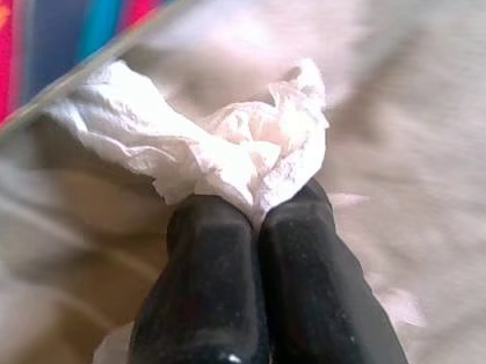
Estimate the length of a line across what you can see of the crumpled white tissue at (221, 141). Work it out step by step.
True size ≈ 4.9 cm
Endpoints: (83, 143), (325, 140)
Apparent size = √((325 − 83)² + (143 − 140)²) = 242 px
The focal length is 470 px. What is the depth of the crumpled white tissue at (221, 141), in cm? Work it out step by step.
Depth = focal length × true size / apparent size = 470 × 4.9 / 242 = 9.5 cm
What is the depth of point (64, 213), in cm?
9.9
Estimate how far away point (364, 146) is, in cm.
9.8
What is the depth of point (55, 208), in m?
0.10
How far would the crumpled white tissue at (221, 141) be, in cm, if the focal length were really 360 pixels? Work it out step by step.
Depth = focal length × true size / apparent size = 360 × 4.9 / 242 = 7.3 cm
